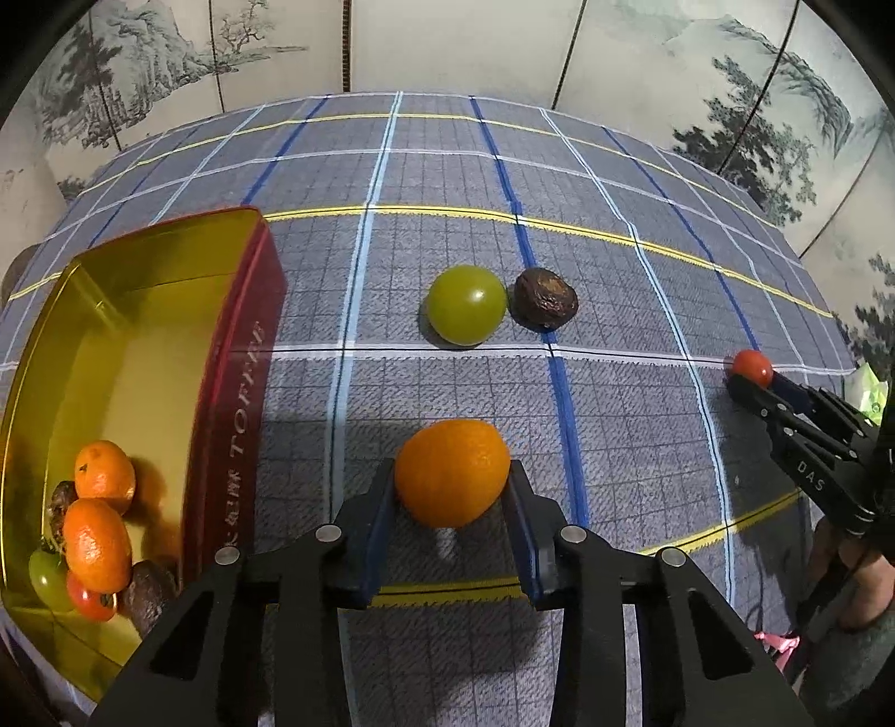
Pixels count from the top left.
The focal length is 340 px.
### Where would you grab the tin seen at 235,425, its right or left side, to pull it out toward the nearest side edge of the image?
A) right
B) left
B)

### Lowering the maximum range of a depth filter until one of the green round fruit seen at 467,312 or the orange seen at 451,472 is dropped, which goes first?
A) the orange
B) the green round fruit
B)

